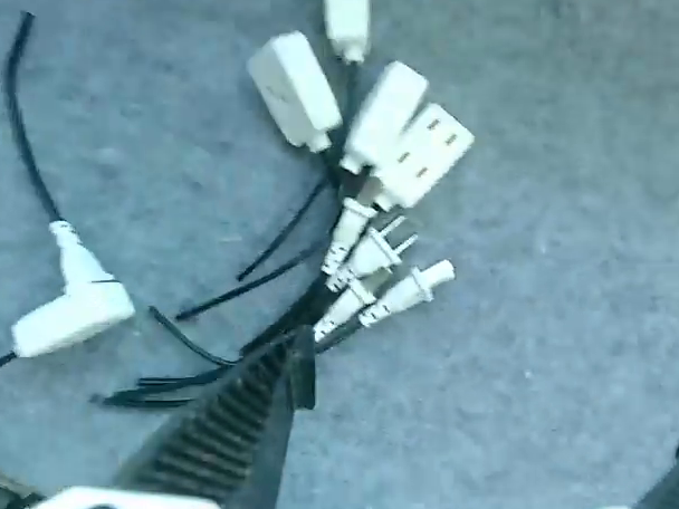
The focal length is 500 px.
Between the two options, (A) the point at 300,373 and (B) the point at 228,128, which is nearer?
(A) the point at 300,373

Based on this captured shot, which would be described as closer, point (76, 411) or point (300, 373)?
point (300, 373)

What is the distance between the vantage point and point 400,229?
0.268 meters

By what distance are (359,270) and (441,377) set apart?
7.3cm

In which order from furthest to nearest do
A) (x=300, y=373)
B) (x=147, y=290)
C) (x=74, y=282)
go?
(x=147, y=290), (x=74, y=282), (x=300, y=373)

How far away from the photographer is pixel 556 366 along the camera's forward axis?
0.858ft

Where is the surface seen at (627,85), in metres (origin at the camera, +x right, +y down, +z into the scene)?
(0.151, -0.089, 0.262)

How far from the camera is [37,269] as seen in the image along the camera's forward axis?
281mm

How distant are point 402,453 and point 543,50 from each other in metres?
0.226

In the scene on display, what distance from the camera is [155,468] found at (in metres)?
0.082

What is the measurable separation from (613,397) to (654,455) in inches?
1.45

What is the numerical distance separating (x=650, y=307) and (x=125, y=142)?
0.293 meters

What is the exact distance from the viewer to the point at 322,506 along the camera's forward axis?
26.9 cm

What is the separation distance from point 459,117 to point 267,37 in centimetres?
11.3

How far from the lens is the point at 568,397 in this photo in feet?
0.857

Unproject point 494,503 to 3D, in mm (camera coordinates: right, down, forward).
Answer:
(81, 131, 263)

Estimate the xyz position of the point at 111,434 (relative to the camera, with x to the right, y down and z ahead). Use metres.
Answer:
(-0.123, 0.097, 0.276)

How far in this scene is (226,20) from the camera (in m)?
0.277

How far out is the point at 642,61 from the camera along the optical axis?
26.2 cm

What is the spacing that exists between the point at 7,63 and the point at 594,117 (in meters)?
0.322

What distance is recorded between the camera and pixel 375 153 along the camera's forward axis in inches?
9.73

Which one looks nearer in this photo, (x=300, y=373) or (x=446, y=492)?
(x=300, y=373)

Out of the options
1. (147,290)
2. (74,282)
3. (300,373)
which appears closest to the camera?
(300,373)
